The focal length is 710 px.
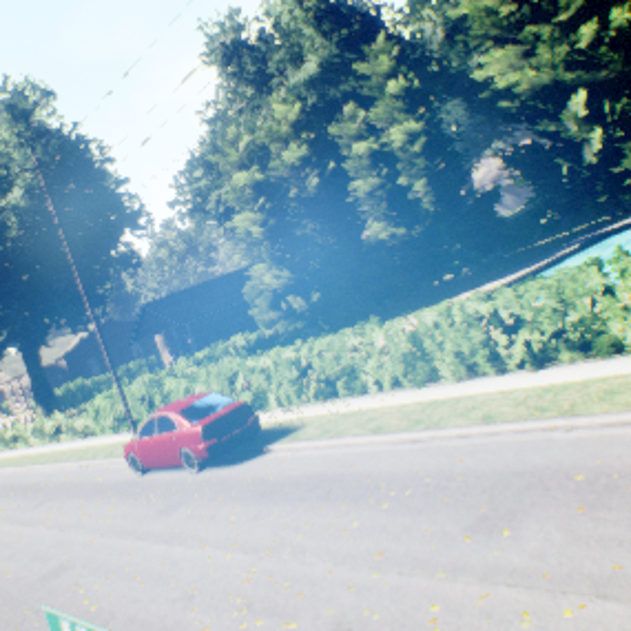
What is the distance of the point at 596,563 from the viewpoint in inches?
308

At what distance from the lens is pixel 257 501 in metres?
13.7

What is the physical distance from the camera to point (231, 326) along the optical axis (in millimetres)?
51682

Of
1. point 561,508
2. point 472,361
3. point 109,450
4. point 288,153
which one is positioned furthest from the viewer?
point 288,153

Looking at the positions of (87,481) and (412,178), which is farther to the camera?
(412,178)

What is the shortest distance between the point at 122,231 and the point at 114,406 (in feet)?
107

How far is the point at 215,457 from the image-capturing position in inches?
684

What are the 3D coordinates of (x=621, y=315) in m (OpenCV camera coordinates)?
(5.34, -0.11, 14.36)

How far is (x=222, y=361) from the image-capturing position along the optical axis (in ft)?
77.5

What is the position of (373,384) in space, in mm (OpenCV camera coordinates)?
(1371, 1765, 20327)

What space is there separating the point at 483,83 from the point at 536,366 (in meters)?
60.2

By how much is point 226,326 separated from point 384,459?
3943 centimetres

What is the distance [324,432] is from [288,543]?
5963mm

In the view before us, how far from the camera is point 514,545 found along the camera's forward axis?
8707 millimetres

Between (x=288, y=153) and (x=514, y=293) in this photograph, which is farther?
(x=288, y=153)

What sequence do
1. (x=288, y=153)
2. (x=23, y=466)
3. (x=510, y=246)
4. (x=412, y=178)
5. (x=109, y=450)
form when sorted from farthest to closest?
1. (x=510, y=246)
2. (x=412, y=178)
3. (x=288, y=153)
4. (x=23, y=466)
5. (x=109, y=450)

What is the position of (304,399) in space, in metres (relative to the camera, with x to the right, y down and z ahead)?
(-0.49, 2.36, 21.36)

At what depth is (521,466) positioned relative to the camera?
11.1 metres

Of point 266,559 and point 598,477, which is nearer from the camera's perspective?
point 598,477

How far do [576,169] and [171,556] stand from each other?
4012 centimetres

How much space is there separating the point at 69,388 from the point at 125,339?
9.66 m

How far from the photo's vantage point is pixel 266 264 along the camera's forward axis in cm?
3736

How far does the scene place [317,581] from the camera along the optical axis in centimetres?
939
